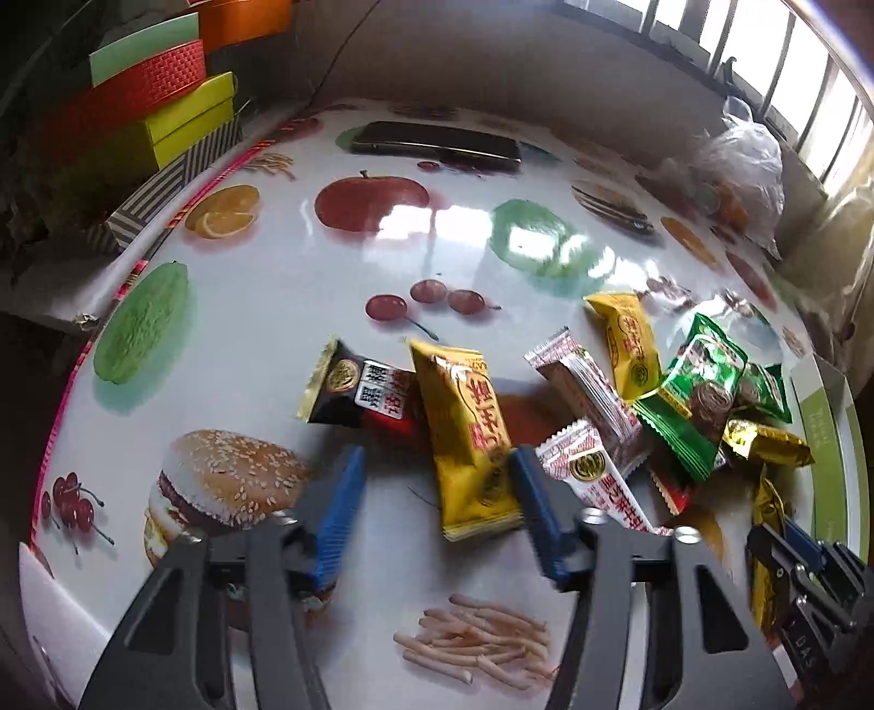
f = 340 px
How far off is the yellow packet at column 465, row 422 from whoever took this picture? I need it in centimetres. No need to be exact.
11 cm
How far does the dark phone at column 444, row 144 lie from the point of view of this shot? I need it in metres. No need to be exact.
0.27 m
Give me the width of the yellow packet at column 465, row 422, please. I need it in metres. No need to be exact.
0.03 m
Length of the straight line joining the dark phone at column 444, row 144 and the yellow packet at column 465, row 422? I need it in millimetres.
274 mm
